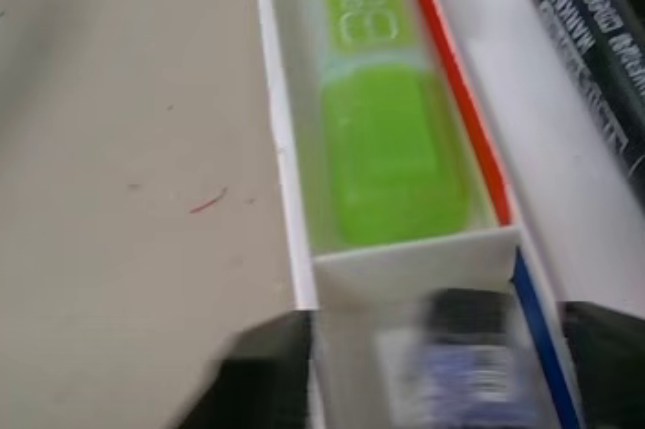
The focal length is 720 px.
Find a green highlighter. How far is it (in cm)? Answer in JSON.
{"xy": [391, 139], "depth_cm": 13.8}
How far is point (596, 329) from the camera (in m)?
0.10
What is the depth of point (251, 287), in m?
0.14
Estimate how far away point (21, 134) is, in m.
0.17
